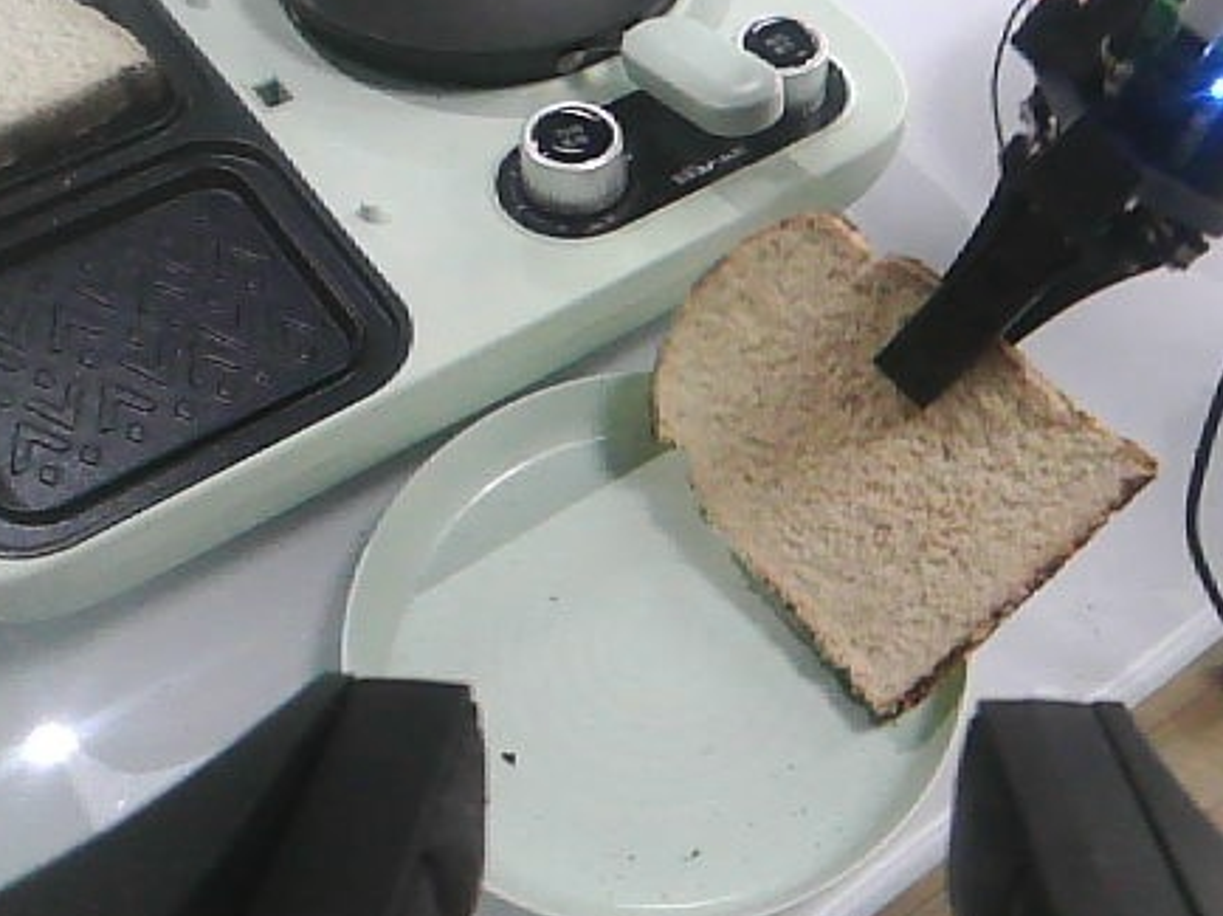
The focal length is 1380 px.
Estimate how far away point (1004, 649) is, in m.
0.434
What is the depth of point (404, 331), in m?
0.415
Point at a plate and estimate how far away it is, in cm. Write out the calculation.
Location: (688, 782)
Opposite edges: (407, 482), (833, 881)
Size in pixels = sqrt((833 - 407)**2 + (881 - 482)**2) = 584 px
Actual size ~ 17.6 cm
Depth = focal length * actual size / size in pixels = 1380 * 17.6 / 584 = 41.6 cm
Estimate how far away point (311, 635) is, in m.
0.425
